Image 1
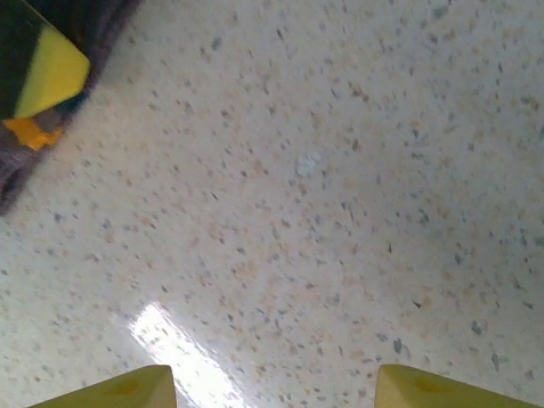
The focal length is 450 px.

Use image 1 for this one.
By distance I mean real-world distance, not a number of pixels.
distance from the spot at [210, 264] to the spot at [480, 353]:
10.2 centimeters
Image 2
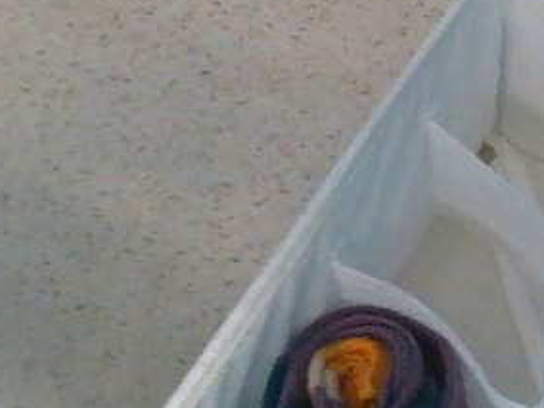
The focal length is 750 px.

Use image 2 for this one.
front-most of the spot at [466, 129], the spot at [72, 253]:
the spot at [466, 129]
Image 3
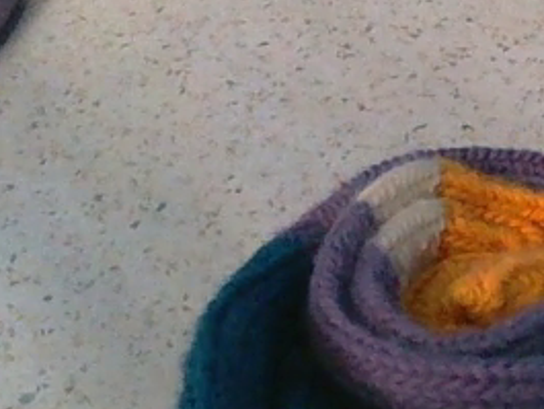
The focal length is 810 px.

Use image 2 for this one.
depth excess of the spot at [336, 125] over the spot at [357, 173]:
12.3 centimeters
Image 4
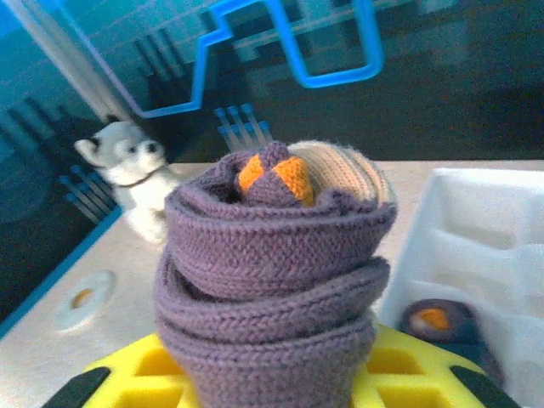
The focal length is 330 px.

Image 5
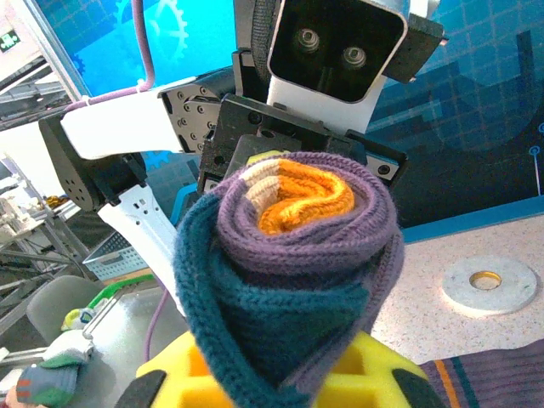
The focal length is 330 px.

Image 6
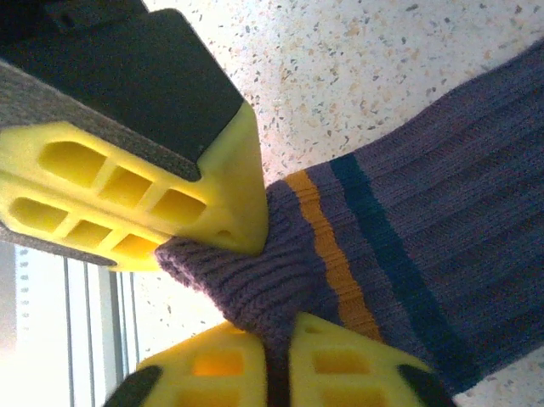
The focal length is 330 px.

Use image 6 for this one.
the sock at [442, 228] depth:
10.4 centimeters
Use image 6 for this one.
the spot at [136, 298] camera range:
21.2 centimeters
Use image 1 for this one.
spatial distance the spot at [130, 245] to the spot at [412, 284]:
11.5 centimeters
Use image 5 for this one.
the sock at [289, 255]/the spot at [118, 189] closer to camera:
the sock at [289, 255]
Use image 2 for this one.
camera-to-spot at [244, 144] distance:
37.5 centimeters
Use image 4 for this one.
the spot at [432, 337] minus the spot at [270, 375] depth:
18.6 centimeters
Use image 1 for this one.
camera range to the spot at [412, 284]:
15.5 centimeters
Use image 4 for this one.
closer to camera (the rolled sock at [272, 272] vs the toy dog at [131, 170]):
the rolled sock
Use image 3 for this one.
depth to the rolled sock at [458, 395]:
5.7 centimeters
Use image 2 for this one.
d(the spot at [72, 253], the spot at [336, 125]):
14.2 centimeters
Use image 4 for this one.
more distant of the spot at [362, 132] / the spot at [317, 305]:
the spot at [362, 132]
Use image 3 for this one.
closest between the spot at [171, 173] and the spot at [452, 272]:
the spot at [452, 272]
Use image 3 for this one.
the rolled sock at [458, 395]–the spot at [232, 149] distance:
27.4 centimeters
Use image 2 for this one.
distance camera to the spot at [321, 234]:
23.7 centimeters
